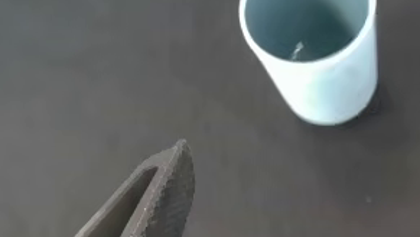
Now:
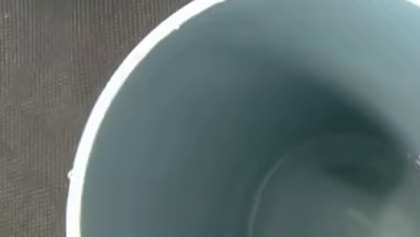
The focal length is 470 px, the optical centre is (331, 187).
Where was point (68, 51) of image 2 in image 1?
[189, 9]
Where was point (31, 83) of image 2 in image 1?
[170, 25]
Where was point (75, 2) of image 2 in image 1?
out of view
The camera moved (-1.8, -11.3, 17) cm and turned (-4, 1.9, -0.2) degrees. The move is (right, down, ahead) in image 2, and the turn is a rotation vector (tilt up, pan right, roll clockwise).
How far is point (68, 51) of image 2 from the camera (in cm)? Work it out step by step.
Same point in image 1: (189, 9)
Lens distortion: small
Without the rotation = (189, 9) rotated by (4, -1.9, 0.2) degrees = (168, -32)
Disparity in x = 168 − 68 = 100 px
Pixels from centre = 168 − 331 = -163 px
Depth = (focal length × move right − pixels from centre × move ahead) ÷ disparity = (470 × (-1.8) − (-163) × 17) ÷ 100 = (-846 − (-2771)) ÷ 100 = 1925 ÷ 100 = 19.2 cm
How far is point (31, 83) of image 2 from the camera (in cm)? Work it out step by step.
Same point in image 1: (170, 25)
Lens distortion: small
Without the rotation = (170, 25) rotated by (4, -1.9, 0.2) degrees = (148, -16)
Disparity in x = 148 − 31 = 117 px
Pixels from centre = 148 − 331 = -183 px
Depth = (focal length × move right − pixels from centre × move ahead) ÷ disparity = (470 × (-1.8) − (-183) × 17) ÷ 117 = (-846 − (-3111)) ÷ 117 = 2265 ÷ 117 = 19.4 cm
